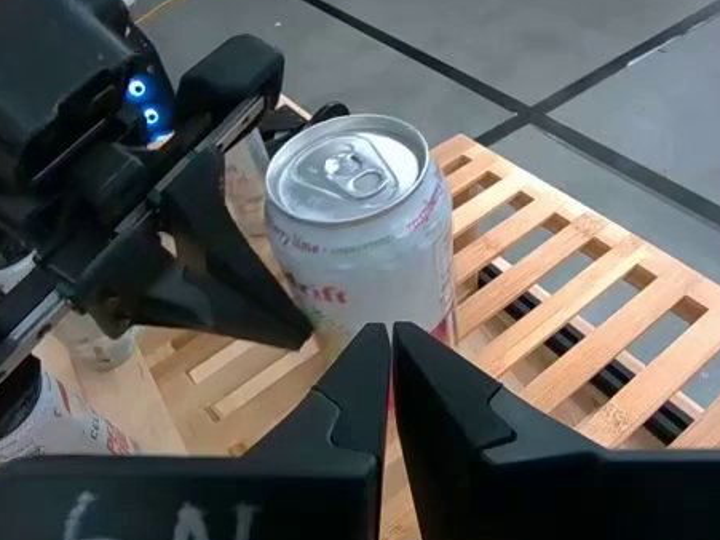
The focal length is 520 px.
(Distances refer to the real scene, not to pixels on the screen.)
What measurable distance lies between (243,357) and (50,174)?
141mm

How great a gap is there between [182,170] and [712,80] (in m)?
2.290

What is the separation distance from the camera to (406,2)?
9.037 ft

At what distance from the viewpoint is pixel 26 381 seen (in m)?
0.196

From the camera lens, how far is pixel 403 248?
169 mm

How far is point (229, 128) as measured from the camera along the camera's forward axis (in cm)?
22.2

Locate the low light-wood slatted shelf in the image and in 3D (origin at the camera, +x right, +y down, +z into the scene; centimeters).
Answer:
(610, 341), at (11.7, 3.3, 24.5)

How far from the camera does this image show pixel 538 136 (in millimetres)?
1875

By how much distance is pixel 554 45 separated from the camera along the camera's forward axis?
2239 millimetres

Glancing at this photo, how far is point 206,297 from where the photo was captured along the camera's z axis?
0.188 metres

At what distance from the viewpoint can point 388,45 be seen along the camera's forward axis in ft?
8.180

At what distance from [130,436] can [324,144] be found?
37.1 cm

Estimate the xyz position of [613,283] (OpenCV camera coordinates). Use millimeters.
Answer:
(129, 7, 267)

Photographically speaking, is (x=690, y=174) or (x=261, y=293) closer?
(x=261, y=293)

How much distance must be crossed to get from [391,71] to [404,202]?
2.355 m

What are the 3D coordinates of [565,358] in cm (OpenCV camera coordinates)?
(9.6, 4.1, 24.3)

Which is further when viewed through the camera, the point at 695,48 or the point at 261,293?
the point at 695,48

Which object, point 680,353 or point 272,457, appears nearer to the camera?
point 272,457
